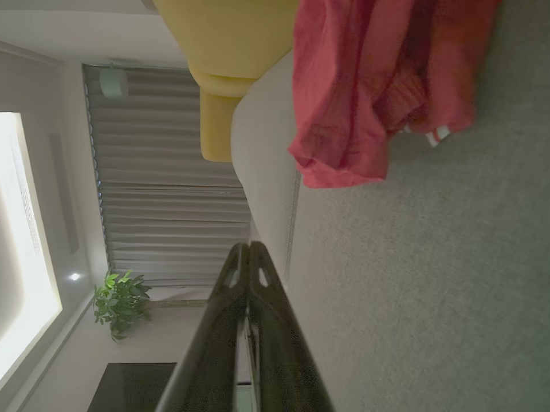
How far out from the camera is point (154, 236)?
3819 mm

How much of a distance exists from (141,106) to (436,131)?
3.809m

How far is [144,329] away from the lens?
3.155 metres

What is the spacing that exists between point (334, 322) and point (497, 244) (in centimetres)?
16.1

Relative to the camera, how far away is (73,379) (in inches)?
97.10

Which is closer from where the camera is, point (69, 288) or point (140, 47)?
point (140, 47)

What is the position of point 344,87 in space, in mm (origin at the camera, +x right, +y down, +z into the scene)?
(31, -55, 139)

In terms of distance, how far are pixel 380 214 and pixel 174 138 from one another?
3.678 m

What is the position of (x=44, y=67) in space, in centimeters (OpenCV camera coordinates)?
(-244.7, -149.3, 282.0)

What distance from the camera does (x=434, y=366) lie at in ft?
0.487

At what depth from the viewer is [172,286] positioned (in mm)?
4071

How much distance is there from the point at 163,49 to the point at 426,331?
276.9 centimetres

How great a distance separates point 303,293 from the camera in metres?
0.343

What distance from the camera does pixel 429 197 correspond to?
0.529ft

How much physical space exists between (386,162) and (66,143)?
4.102 meters

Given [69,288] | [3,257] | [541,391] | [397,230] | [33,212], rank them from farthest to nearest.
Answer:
[69,288]
[33,212]
[3,257]
[397,230]
[541,391]

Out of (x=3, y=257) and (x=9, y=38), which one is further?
(x=3, y=257)

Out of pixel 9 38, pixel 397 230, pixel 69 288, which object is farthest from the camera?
pixel 69 288

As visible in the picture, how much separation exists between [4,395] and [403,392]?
353.4 cm

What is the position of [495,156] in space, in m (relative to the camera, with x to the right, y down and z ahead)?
(0.093, -0.021, 0.129)

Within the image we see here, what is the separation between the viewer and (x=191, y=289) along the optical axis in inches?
158.12

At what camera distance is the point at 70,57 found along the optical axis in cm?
277.4

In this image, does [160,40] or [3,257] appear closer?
[160,40]
